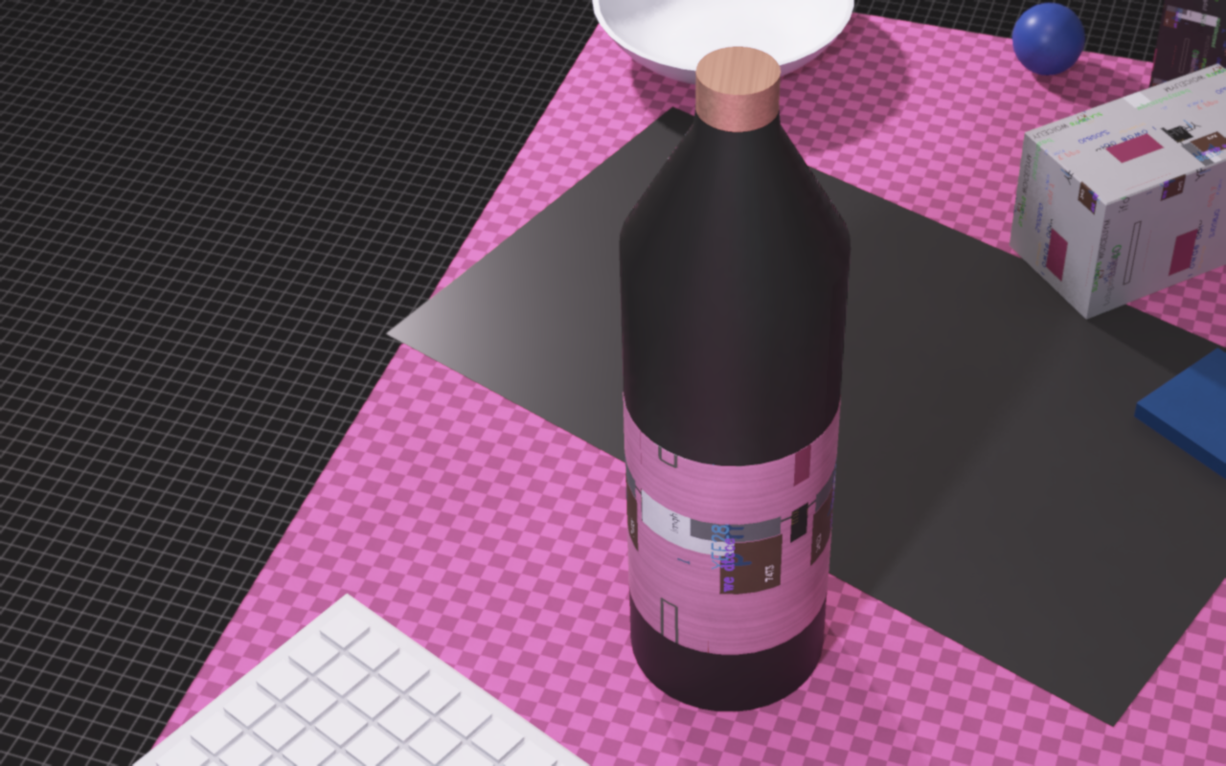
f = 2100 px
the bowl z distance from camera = 130.9 cm
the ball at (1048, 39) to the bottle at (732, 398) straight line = 53.4 cm
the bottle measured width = 8.5 cm
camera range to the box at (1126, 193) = 105.8 cm
